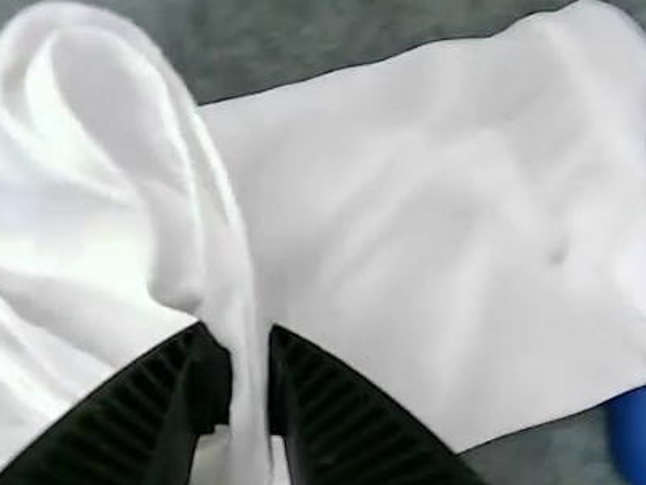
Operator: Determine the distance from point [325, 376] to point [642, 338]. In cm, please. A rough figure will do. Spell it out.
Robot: Fourteen centimetres.
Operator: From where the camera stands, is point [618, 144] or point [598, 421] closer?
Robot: Point [618, 144].
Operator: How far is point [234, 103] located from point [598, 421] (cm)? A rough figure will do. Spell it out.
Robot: Sixteen centimetres.
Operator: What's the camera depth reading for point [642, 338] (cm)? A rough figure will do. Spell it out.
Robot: Twenty-two centimetres.
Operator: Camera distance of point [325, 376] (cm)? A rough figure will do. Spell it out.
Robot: Eleven centimetres.
